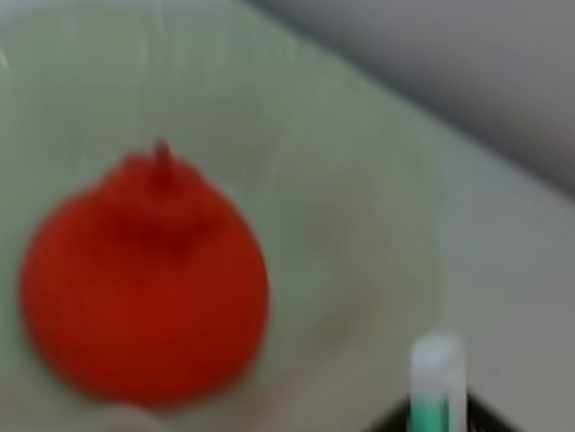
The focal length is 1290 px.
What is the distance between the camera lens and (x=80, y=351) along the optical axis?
423 millimetres

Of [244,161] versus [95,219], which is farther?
[244,161]

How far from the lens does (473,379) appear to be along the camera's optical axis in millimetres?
470

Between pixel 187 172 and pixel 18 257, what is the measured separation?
0.297 ft

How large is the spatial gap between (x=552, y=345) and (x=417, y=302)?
69 millimetres

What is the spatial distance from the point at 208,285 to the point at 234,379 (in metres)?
0.04

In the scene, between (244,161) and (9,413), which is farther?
(244,161)

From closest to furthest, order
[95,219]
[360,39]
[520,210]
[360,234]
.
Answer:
[95,219], [360,234], [520,210], [360,39]

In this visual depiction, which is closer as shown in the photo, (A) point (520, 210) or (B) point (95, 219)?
(B) point (95, 219)

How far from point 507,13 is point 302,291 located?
15.4cm

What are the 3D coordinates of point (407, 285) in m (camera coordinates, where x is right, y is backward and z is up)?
(0.042, -0.455, -0.024)

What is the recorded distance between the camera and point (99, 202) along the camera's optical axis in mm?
423

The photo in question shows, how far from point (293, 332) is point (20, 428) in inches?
4.07

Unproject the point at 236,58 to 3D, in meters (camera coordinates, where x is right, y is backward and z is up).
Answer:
(-0.021, -0.518, 0.063)

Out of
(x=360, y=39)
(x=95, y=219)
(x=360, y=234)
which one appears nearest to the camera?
(x=95, y=219)

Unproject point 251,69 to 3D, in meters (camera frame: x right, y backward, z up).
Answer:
(-0.015, -0.517, 0.058)

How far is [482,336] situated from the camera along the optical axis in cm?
48.6

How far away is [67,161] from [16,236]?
4.1cm

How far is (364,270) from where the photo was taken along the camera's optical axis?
18.54 inches

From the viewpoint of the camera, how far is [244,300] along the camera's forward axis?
43.5 cm

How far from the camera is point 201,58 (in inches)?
20.42

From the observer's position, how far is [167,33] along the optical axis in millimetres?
517

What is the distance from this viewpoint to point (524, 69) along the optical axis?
0.55 meters
